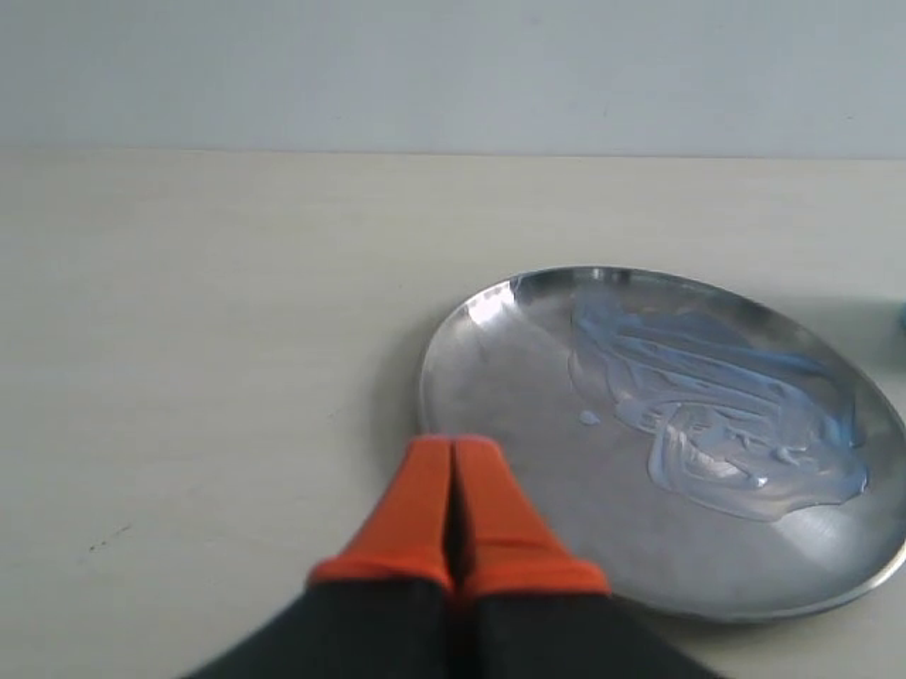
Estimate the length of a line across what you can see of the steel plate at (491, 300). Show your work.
True size ≈ 25.9 cm
Edge pixels: (499, 283), (871, 589)
Apparent size = √((871 − 499)² + (589 − 283)²) = 482 px
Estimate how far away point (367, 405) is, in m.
0.38
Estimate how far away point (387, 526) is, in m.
0.09
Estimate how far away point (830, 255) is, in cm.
54.6
